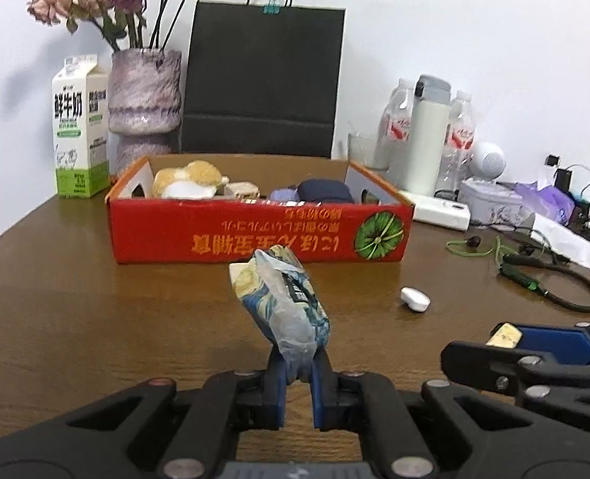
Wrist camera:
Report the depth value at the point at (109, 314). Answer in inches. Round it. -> Maybe 12 inches.
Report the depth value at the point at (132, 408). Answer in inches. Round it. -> Maybe 3 inches.
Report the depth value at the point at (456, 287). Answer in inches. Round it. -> Maybe 16 inches.
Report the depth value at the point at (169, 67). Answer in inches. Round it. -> Maybe 23 inches.
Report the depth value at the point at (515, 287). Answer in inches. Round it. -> Maybe 16 inches.
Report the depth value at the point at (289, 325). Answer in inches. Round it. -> Maybe 5 inches.
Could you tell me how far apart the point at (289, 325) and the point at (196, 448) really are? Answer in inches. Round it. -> Somewhere around 3 inches.
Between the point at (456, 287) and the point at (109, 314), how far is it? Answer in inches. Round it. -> 14 inches or so.
